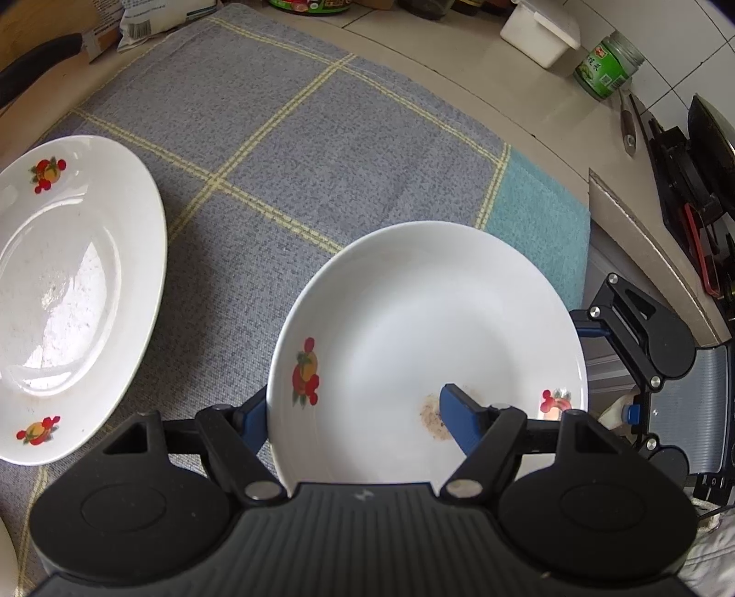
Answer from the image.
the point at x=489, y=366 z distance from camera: 18.7 centimeters
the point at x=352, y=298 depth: 16.3 centimeters
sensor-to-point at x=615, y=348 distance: 17.8 centimeters
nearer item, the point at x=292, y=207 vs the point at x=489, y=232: The point at x=292, y=207
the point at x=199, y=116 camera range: 19.1 centimeters
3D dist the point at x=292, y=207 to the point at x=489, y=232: 13.6 centimeters
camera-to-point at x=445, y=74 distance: 27.1 centimeters
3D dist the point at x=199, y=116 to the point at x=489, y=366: 24.9 centimeters
